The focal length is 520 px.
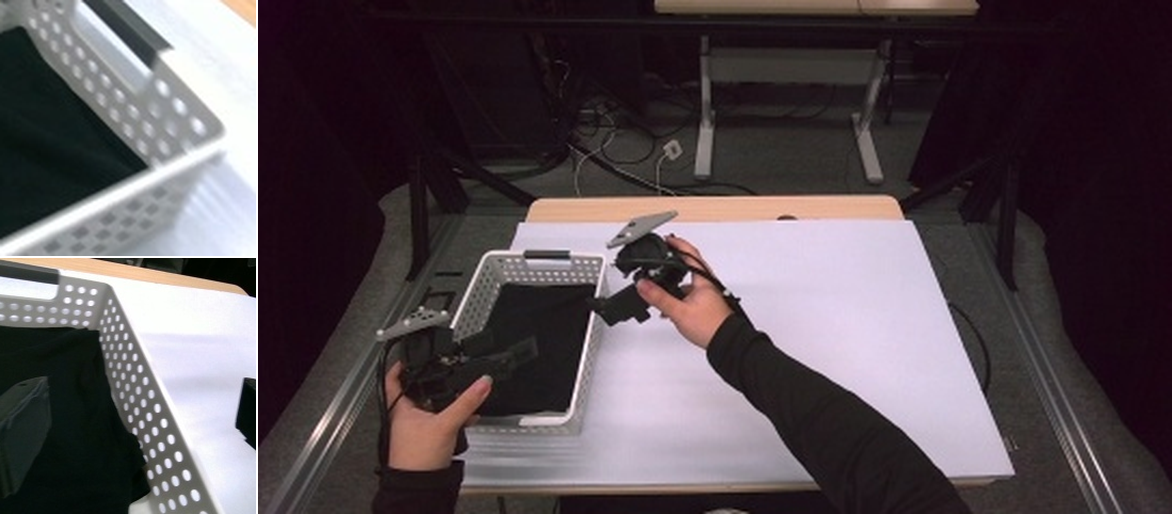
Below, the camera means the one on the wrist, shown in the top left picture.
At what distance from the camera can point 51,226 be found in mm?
202

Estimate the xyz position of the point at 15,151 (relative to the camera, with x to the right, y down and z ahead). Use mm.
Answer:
(-66, 14, 297)

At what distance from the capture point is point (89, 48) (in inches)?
12.94

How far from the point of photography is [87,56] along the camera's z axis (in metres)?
0.33

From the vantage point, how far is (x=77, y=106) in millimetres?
335

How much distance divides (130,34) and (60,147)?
73 mm

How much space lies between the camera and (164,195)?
257mm

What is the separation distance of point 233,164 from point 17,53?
6.30 inches

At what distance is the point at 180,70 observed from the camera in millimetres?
273

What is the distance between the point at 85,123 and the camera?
325 mm

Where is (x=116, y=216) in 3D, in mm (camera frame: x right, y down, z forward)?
(-6, 41, 242)

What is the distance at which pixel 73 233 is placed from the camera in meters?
0.23

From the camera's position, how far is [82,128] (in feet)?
1.06

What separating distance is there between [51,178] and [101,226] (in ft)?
0.20

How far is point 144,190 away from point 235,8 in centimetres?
31.0

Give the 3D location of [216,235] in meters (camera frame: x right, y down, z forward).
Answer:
(0.049, 0.062, 0.307)

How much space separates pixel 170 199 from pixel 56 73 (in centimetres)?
13.6
